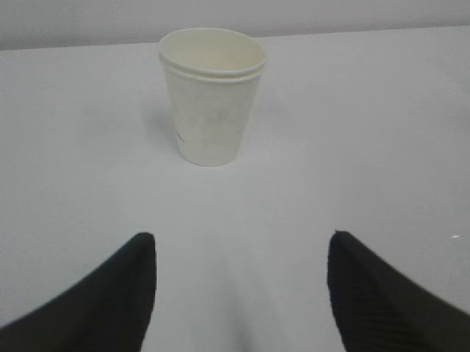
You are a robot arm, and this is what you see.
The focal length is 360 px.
- gripper opening for the paper cup: 62 mm
- the paper cup longest visible dimension: 107 mm
- sensor-to-paper cup distance: 243 mm
